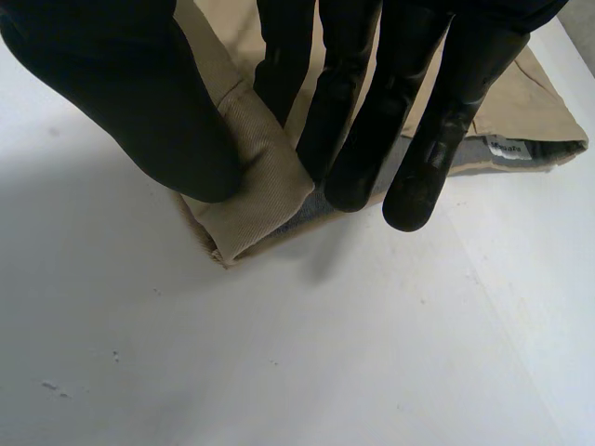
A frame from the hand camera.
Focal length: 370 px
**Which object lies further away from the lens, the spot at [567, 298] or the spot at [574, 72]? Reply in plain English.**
As for the spot at [567, 298] and the spot at [574, 72], the farther away is the spot at [574, 72].

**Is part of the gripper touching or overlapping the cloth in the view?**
Yes, it is.

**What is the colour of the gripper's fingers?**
They are black.

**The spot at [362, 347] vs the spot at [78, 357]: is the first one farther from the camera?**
yes

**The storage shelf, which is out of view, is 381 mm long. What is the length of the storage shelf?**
The storage shelf is 381 mm long.

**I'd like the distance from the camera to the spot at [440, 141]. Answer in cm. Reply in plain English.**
The camera is separated from the spot at [440, 141] by 11 cm.

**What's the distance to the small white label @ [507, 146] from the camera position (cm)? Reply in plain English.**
The small white label @ [507, 146] appears at a camera distance of 28 cm.

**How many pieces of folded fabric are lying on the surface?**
There is one piece of folded fabric on the surface.

